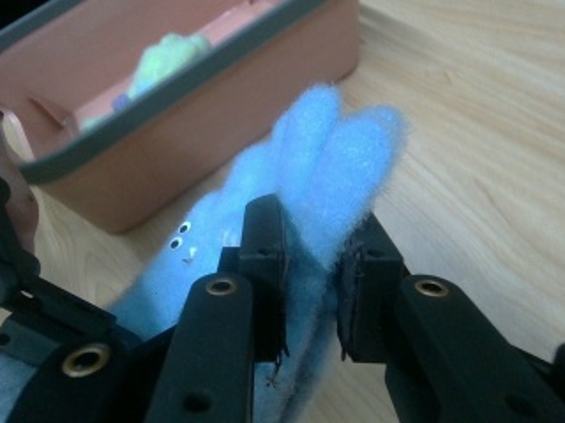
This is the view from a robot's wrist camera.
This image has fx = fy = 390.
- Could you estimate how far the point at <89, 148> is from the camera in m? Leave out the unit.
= 0.206
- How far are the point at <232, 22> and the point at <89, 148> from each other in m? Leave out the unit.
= 0.247
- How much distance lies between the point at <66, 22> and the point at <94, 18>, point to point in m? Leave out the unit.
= 0.024
